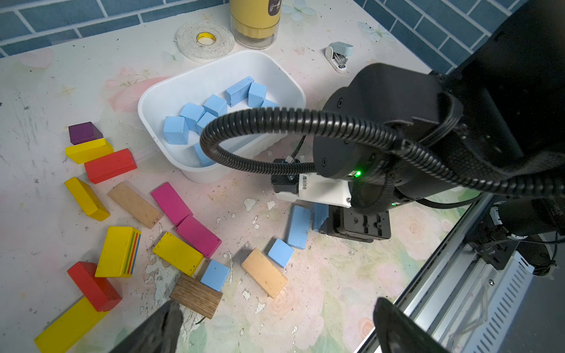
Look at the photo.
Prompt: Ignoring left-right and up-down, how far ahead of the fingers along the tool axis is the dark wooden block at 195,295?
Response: 10.5 centimetres.

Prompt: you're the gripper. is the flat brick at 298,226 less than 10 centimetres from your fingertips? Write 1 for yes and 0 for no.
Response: 0

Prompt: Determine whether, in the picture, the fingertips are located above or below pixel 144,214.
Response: Below.

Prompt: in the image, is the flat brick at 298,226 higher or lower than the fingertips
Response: Higher.

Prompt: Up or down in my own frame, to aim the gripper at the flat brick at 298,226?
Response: Down.

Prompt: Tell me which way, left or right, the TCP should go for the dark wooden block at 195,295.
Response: Left.

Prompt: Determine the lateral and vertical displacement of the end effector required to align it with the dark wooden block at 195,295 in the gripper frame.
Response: Left 10.1 centimetres; down 13.7 centimetres.

